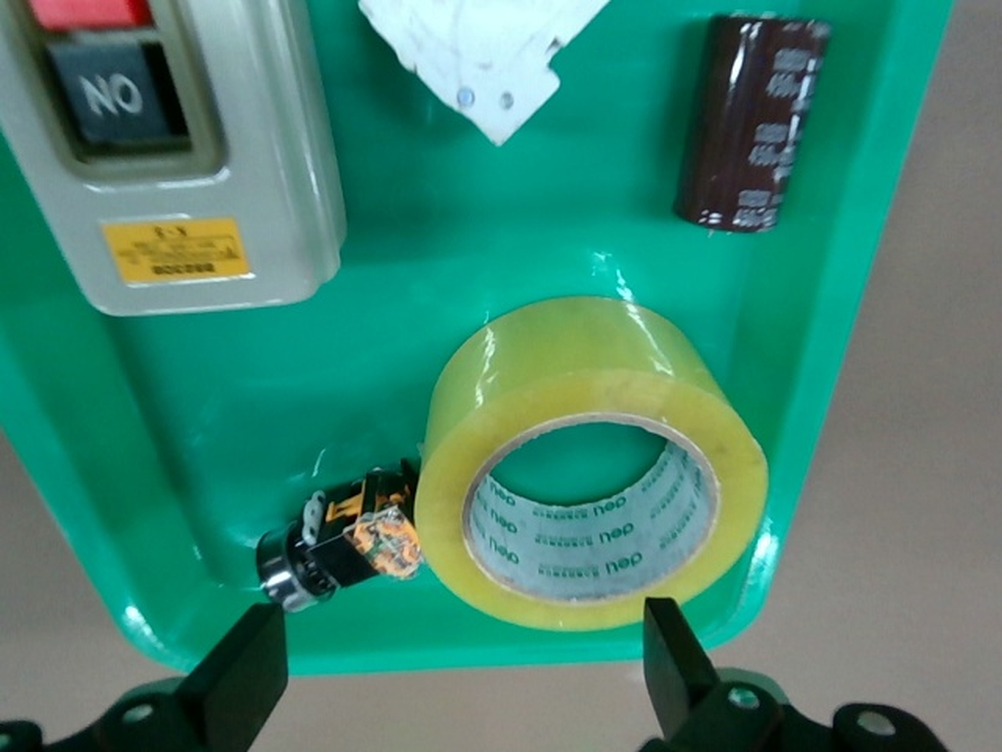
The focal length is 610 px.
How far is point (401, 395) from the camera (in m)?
0.215
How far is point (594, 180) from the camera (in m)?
0.178
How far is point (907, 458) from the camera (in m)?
0.239
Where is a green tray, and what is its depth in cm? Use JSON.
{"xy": [173, 437], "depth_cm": 22.0}
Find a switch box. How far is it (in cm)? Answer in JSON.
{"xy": [165, 124], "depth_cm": 12.1}
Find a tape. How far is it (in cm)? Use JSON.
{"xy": [565, 364], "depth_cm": 16.6}
